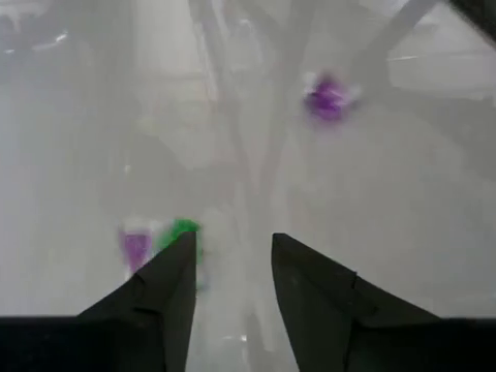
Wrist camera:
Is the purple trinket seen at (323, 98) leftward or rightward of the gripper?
I'd say right.

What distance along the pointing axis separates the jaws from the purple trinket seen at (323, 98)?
4.9 inches along the approach axis.

